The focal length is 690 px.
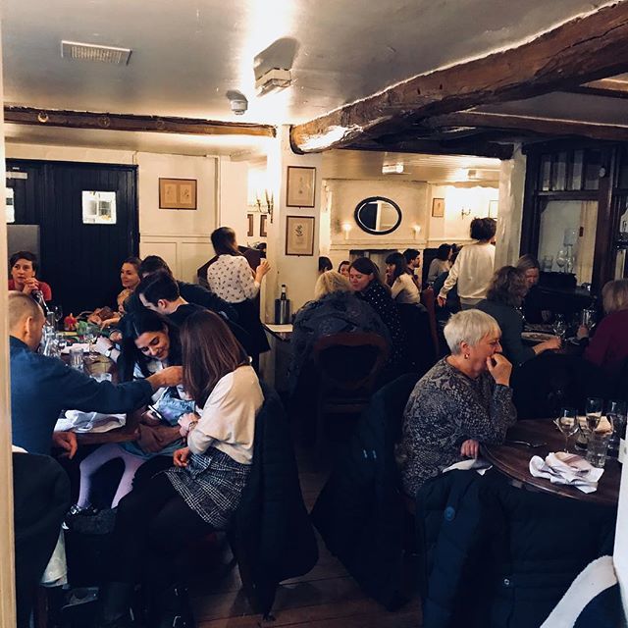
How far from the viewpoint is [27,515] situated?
176 centimetres

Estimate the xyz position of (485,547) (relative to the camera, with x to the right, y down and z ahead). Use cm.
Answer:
(46, 63, 187)

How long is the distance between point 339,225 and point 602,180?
653 centimetres

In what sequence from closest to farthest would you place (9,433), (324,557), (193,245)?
1. (9,433)
2. (324,557)
3. (193,245)

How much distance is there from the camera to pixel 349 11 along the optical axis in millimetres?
2521

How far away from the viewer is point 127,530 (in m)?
2.50

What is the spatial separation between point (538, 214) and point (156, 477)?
5.12 meters

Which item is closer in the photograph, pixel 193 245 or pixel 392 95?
pixel 392 95

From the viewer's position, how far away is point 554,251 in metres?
6.59

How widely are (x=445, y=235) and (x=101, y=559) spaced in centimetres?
1084

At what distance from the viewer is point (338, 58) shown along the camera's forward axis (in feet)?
10.7

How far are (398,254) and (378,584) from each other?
162 inches

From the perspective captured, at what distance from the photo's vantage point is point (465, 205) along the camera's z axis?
41.6ft

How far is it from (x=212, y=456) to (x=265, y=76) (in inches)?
73.1

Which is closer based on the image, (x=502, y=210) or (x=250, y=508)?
(x=250, y=508)

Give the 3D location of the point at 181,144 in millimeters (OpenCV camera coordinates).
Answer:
(-1334, -1699, 6938)

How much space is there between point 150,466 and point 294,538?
722 millimetres

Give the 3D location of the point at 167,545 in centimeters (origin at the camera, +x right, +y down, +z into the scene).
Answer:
(-53, 84, 252)

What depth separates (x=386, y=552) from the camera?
280 centimetres

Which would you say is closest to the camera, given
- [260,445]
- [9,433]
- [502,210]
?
[9,433]

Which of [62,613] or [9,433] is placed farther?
[62,613]

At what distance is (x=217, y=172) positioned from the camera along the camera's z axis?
8.10 m

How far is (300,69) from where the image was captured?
3.51m
